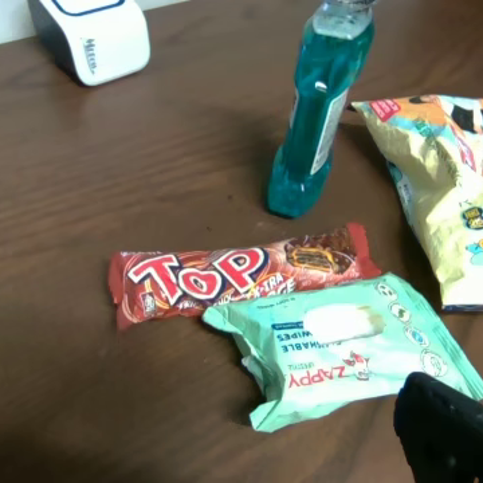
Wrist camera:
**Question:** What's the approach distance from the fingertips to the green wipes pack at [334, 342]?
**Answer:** 10.2cm.

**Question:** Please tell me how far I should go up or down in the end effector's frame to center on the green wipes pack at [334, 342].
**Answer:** 6.8cm down.

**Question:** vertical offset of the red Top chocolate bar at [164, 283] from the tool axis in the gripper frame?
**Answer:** 6.2cm down.

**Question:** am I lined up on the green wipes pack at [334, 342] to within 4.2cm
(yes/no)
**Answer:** No.

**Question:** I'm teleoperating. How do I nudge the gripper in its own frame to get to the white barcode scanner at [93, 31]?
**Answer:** 8.9cm left, then 7.1cm up, then 38.7cm forward.

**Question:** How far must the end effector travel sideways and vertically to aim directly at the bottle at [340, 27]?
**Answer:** 8.3cm right, then 7.4cm up.

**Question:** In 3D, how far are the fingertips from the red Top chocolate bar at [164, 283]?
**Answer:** 16.1cm.

